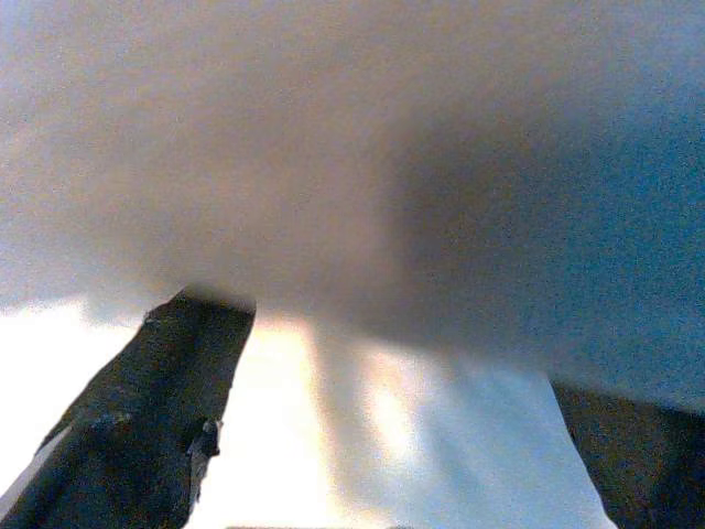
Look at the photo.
Q: Does the gap between the lens and the point at (633, 420) exceed 20 cm? Format: JSON
A: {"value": false}
Q: For this image, is the point at (151, 331) less than 3 cm away from the camera? Format: JSON
A: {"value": false}
Q: Depth of the point at (195, 331) from the viewer? Answer in centimetres. Roughly is fine. Format: JSON
A: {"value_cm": 7}
Q: What's the distance from my viewpoint to the point at (158, 390)? Answer in centimetres. Roughly is fine. Format: JSON
A: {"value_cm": 6}
Q: depth from camera for the point at (166, 323)
Answer in centimetres. Roughly is fine. Format: JSON
A: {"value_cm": 7}
